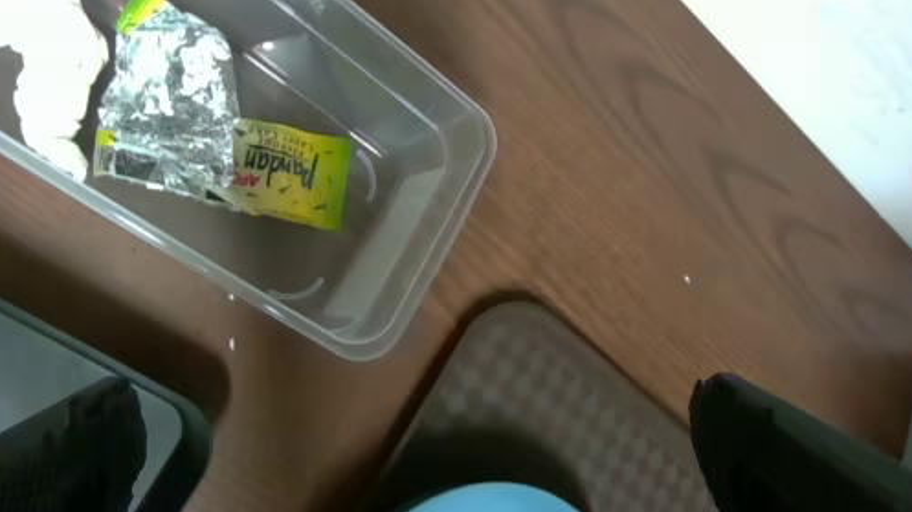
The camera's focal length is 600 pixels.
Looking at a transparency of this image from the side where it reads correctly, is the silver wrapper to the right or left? left
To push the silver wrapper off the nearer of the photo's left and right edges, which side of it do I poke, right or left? right
